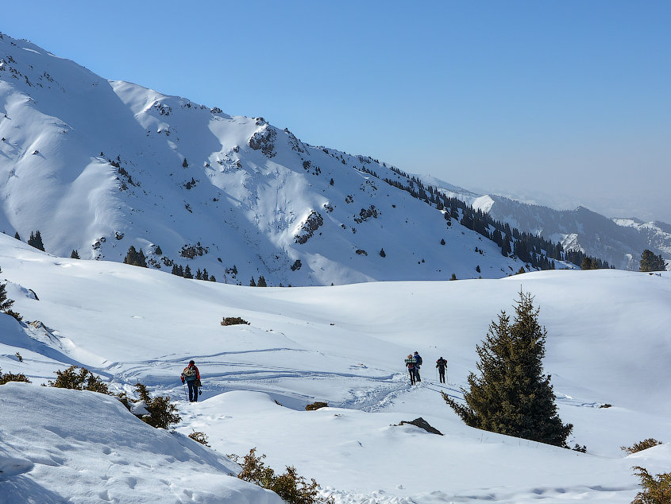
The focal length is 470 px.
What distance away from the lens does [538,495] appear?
30.1ft

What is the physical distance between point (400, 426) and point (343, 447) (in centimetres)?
229

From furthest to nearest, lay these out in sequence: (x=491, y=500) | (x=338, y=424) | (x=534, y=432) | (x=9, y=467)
(x=534, y=432), (x=338, y=424), (x=491, y=500), (x=9, y=467)

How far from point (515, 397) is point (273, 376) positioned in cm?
1083

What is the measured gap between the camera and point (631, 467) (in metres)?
11.0

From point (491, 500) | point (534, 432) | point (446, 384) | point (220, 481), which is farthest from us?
point (446, 384)

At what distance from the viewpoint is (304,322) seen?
38.9 meters

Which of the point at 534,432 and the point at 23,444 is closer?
the point at 23,444

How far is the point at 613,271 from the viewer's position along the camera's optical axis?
59351mm

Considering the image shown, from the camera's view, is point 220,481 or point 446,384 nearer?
point 220,481

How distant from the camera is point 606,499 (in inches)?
342

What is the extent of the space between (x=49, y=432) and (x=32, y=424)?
0.75 feet

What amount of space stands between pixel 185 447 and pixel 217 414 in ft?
26.3

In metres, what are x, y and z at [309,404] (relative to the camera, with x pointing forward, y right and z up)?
(19.04, -1.11, -6.29)

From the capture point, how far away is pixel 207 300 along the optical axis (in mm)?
42289

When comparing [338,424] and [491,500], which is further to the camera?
[338,424]

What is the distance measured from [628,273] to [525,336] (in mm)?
49008

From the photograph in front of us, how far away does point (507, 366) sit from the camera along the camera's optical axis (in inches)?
666

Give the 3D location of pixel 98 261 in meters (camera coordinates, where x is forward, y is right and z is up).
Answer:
(55.26, -28.75, -1.30)

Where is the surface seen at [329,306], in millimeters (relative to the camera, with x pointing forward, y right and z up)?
(50869, -698, -6034)

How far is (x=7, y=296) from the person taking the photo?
95.7 feet

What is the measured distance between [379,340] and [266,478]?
30.4 metres

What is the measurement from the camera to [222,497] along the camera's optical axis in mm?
5256
